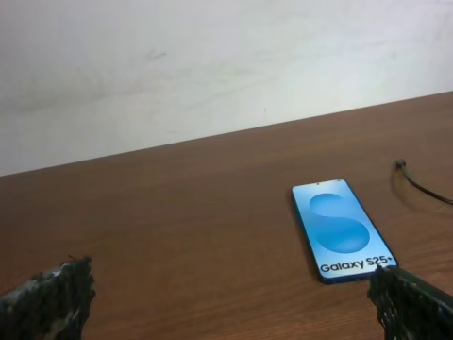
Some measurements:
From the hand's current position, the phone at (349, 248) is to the right.
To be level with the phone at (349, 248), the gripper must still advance 17.3 cm.
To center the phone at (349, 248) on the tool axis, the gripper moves 11.3 cm right and 13.5 cm down.
